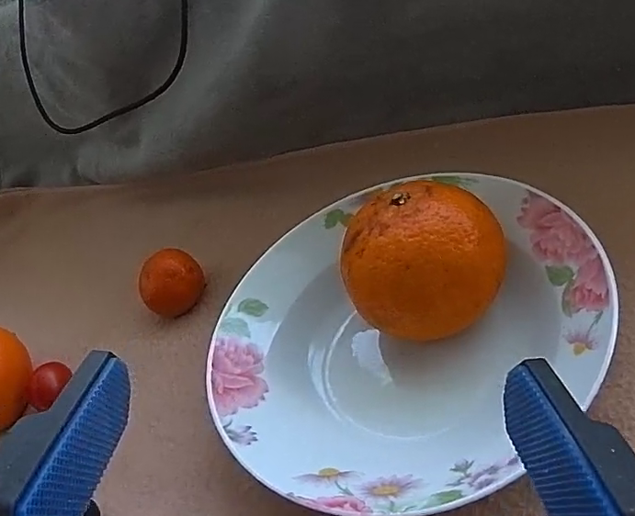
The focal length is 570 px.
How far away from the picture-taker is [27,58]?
382 millimetres

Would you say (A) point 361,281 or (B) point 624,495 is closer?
(B) point 624,495

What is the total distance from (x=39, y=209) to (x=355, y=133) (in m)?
0.32

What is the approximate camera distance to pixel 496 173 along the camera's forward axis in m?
0.30

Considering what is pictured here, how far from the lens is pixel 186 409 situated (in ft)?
0.92

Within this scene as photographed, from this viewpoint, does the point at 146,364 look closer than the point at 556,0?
No

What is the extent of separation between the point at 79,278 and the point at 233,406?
226 mm

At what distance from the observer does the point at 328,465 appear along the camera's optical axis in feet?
0.69

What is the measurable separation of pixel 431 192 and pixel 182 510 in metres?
0.18

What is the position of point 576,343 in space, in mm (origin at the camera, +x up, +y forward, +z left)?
(-34, 198, -98)

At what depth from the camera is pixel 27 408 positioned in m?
0.33

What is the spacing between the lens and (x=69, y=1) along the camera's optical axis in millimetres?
327

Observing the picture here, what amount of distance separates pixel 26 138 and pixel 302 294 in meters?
0.36

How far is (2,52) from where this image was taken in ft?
1.32

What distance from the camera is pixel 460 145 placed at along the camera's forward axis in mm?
325

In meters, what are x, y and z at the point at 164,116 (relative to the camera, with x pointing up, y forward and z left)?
(0.099, 0.380, 0.108)

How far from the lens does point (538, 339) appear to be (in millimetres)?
220

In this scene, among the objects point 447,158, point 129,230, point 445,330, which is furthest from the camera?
point 129,230

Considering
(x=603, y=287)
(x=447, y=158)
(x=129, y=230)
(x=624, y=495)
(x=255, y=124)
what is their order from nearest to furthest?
(x=624, y=495) → (x=603, y=287) → (x=447, y=158) → (x=255, y=124) → (x=129, y=230)

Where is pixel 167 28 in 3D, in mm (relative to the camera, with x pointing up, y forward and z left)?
(147, 334, 97)

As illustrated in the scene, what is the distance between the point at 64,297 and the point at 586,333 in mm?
349

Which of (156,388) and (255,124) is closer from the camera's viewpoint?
(156,388)

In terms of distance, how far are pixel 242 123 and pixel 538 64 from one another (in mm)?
188
